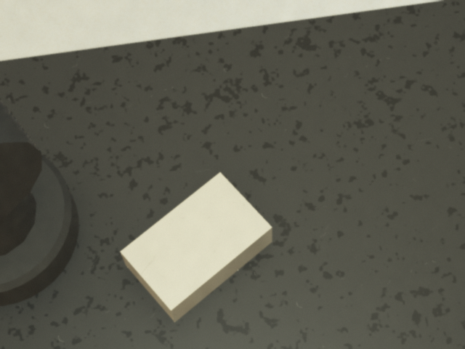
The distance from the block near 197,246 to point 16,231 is 11.6 cm.
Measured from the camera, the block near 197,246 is 66.3 cm away.
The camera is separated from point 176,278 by 65.5 cm.
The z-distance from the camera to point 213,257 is 66.0 cm.
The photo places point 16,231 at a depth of 64.3 cm.
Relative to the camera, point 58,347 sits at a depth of 66.8 cm.
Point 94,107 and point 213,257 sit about 15.6 cm from each other.
